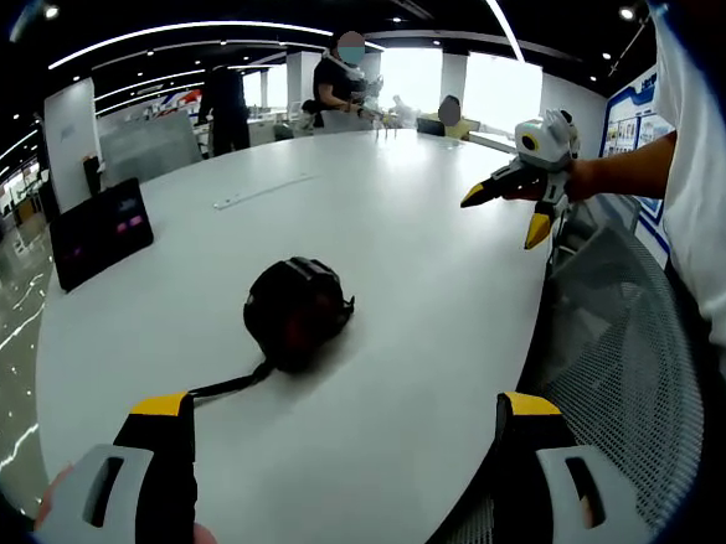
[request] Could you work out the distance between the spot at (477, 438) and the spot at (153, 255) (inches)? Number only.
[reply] 20.7
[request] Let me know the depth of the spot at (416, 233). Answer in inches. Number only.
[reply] 17.5
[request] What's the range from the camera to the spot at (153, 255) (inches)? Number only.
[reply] 13.9
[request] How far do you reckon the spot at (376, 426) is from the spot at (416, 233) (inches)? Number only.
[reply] 13.0
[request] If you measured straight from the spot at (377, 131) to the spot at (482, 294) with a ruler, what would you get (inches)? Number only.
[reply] 61.2
